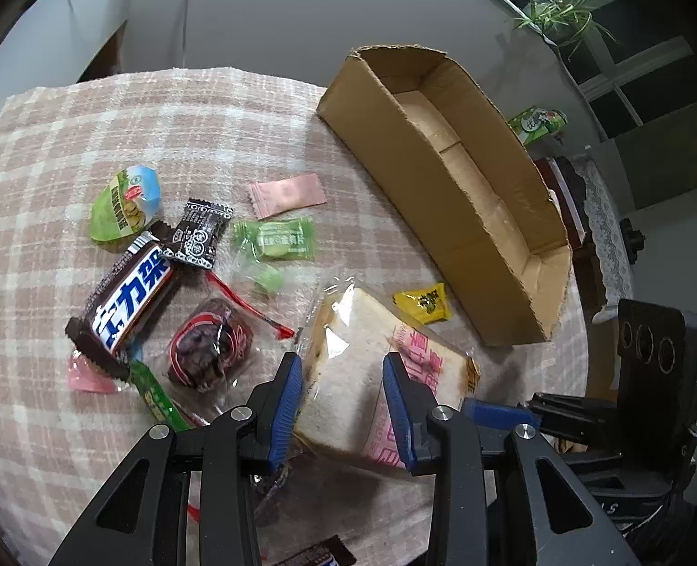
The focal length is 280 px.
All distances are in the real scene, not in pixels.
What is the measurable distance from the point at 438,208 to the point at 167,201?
166 millimetres

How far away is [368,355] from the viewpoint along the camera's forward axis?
0.416 feet

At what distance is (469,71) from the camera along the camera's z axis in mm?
537

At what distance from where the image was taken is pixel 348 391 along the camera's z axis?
0.386 ft

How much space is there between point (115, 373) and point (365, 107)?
0.670ft

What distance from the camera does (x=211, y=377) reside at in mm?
99

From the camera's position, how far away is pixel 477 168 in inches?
11.01

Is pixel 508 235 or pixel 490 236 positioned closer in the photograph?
pixel 490 236

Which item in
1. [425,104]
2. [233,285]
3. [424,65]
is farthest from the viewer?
[425,104]

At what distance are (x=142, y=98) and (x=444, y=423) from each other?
24.9 cm

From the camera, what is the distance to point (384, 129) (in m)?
0.16

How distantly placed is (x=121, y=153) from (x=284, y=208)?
11.6cm

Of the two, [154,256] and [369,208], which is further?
[369,208]

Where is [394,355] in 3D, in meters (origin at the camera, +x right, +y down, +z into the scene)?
(0.019, 0.030, 0.114)

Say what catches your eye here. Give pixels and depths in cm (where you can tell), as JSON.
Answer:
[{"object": "plant", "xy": [560, 16]}, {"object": "pink checked cloth", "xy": [212, 121], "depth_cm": 14.9}, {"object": "dark window", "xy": [633, 89]}, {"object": "bread pack", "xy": [349, 376], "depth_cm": 12.0}, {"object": "open cardboard box", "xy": [445, 185], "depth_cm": 15.5}]

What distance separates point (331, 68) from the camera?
0.53 meters

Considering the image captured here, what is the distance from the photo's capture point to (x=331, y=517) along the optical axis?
0.13m

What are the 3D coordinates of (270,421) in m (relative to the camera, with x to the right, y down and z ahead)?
(-0.023, 0.041, 0.075)
